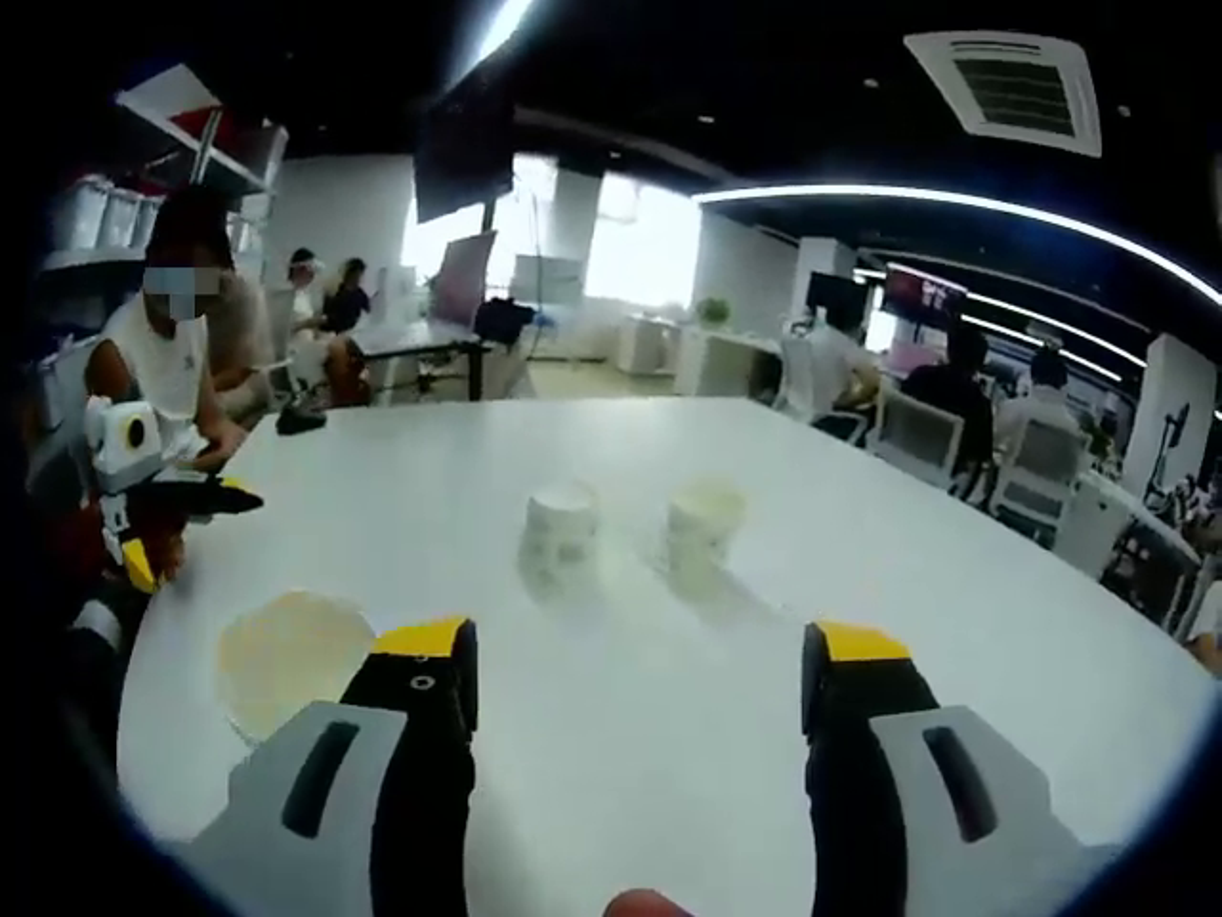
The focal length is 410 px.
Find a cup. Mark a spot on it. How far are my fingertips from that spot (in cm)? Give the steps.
Where the fingertips would meet: at (669, 608), depth: about 12.8 cm
Cup: at (707, 511), depth: about 32.1 cm
Forward = object depth - fingertip depth = 32.1 - 12.8 = 19.3 cm
Right of the fingertips: about 4.7 cm
Down from the fingertips: about -0.1 cm
Straight-line distance = sqrt(forward^2 + right^2 + down^2) = sqrt(19.3^2 + 4.7^2 + (-0.1)^2) = 19.9 cm
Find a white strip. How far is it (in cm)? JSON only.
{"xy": [842, 190], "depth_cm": 316.1}
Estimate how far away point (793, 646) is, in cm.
28.3
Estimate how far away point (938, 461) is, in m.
1.42
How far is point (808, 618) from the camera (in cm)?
31.8
